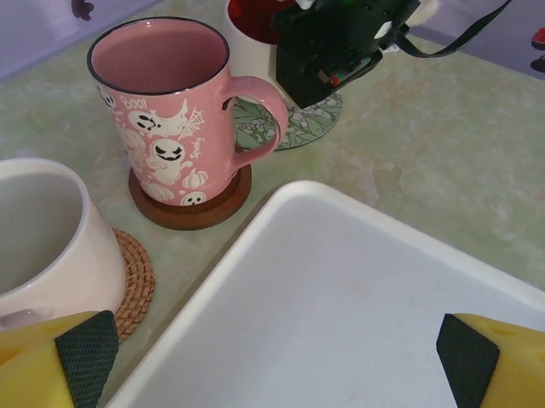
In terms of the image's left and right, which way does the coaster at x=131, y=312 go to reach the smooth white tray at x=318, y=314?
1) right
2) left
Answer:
1
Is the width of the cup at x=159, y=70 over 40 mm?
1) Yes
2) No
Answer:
1
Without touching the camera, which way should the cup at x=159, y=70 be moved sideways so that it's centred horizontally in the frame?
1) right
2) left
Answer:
1
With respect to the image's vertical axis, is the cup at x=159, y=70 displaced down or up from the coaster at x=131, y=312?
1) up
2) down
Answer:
1
